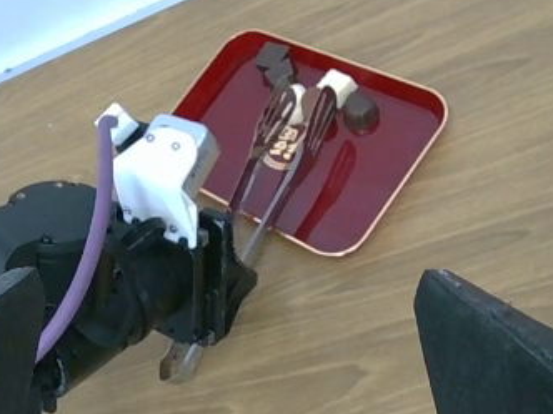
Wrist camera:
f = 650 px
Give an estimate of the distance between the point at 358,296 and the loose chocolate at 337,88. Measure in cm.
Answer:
17.8
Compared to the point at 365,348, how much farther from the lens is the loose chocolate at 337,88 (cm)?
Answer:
11.2
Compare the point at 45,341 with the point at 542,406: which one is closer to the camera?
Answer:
point at 542,406
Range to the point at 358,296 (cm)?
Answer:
44.4
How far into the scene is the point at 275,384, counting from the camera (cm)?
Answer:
43.4
